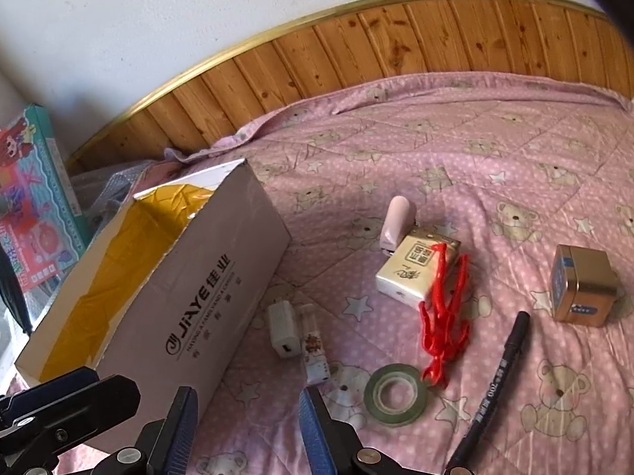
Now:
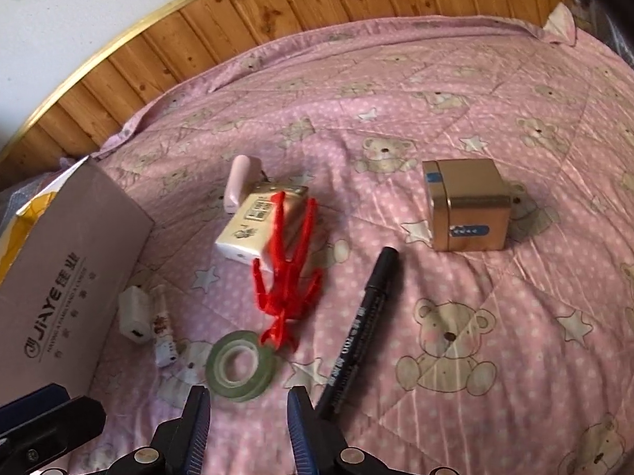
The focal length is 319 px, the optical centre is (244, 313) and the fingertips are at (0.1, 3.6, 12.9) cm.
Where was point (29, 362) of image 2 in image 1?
[168, 359]
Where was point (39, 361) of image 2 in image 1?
[177, 359]
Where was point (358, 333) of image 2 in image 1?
[501, 381]
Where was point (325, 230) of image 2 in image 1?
[471, 285]
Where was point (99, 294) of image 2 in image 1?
[241, 300]
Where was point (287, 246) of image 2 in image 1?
[444, 294]
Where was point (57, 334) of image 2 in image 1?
[198, 334]
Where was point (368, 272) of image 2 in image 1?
[506, 330]
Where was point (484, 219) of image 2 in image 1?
[596, 302]
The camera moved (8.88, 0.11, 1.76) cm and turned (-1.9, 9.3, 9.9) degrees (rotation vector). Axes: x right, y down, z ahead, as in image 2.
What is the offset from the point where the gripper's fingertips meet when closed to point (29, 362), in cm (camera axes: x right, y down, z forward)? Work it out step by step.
Match in image 1: (168, 359)
Lens distortion: too large to triangulate
Estimated depth ≈ 22.7 cm
Right of the camera ≈ -18.5 cm
Down from the camera ≈ 4.3 cm
Offset = (right, down, depth) − fingertips = (-18.5, 4.3, 22.7) − (0.1, 3.6, 12.9) = (-18.6, 0.7, 9.8) cm
Would the fingertips close on that exact spot? no
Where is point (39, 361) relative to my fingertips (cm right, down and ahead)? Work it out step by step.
Match in image 1: (177, 359)
Lens distortion: too large to triangulate
Estimated depth ≈ 23.6 cm
Right of the camera ≈ -18.0 cm
Down from the camera ≈ 4.2 cm
Offset = (right, down, depth) − fingertips = (-18.0, 4.2, 23.6) − (0.1, 3.6, 12.9) = (-18.1, 0.6, 10.7) cm
Would the fingertips close on that exact spot? no
